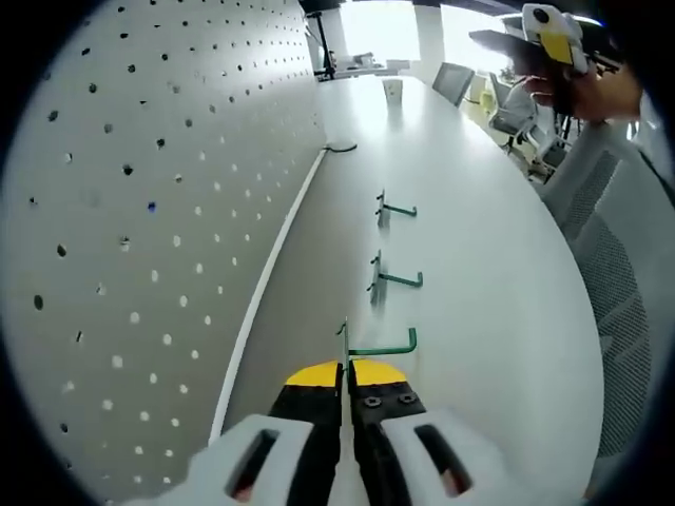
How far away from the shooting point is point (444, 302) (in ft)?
0.540

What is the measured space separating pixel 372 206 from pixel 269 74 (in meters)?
0.192

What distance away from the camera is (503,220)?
0.684ft

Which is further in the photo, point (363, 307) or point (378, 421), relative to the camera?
point (363, 307)

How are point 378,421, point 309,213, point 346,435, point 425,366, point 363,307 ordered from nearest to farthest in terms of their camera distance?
1. point 378,421
2. point 346,435
3. point 425,366
4. point 363,307
5. point 309,213

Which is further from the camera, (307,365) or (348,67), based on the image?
(348,67)

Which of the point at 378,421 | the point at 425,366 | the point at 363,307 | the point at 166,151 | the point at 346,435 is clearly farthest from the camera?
the point at 363,307

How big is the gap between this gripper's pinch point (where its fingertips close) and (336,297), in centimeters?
6.1

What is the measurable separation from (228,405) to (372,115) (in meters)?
0.637

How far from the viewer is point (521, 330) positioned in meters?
0.132

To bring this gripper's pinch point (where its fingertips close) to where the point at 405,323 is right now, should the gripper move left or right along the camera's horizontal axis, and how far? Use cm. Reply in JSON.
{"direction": "right", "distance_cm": 5.2}

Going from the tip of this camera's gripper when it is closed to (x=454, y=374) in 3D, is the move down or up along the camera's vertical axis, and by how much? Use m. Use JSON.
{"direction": "down", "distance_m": 0.032}

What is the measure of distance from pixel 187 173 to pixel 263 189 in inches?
3.64

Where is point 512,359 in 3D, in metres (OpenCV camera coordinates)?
(0.132, 0.079, 0.120)

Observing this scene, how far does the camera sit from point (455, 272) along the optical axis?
18.0 cm

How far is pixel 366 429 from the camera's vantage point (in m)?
0.052

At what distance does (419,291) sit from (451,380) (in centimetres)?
7.7

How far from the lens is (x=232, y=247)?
15.5 cm

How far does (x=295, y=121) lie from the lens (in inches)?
9.62

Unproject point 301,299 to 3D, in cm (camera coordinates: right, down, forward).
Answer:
(-3.4, 3.6, 18.6)

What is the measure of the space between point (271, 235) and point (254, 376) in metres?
0.134

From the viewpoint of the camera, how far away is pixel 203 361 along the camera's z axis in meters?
0.118

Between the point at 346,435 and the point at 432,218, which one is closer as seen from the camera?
the point at 346,435

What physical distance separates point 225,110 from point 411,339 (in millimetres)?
218

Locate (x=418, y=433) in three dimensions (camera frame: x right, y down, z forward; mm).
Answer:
(23, 52, 47)

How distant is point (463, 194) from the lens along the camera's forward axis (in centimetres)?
24.5

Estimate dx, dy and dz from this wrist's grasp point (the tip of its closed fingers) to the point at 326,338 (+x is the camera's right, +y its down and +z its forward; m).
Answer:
(-0.008, 0.011, 0.037)
